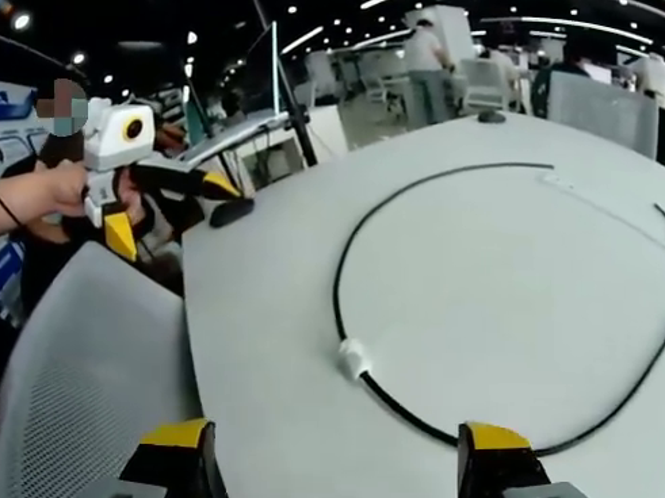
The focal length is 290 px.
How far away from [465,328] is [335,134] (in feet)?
6.422

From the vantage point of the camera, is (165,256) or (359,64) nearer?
(165,256)

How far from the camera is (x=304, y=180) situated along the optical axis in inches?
24.29

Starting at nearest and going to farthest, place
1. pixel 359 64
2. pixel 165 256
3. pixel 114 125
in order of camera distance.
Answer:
pixel 114 125 → pixel 165 256 → pixel 359 64

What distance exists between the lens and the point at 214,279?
1.251 ft

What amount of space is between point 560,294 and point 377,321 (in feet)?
0.602

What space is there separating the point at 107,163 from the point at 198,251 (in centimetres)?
28.3

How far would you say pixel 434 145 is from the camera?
632mm

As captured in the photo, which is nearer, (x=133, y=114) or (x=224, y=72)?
(x=133, y=114)

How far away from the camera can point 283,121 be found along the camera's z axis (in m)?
0.612

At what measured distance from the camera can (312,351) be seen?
236mm

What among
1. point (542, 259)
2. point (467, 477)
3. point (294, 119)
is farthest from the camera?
point (294, 119)

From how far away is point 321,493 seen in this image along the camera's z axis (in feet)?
0.434

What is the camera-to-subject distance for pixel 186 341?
311 millimetres

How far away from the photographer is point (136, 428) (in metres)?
0.167

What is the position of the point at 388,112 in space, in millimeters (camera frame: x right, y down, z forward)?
(922, -2302, 4364)

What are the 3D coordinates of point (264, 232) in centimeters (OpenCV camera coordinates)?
(-10.9, -2.9, 45.5)

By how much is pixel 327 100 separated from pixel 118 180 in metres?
5.581

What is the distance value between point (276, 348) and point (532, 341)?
0.739ft

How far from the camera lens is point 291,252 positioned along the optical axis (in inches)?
15.03

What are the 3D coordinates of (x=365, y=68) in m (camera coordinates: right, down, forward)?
(0.624, -3.481, 4.665)

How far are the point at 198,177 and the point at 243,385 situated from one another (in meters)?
0.221

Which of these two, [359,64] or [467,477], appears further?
[359,64]
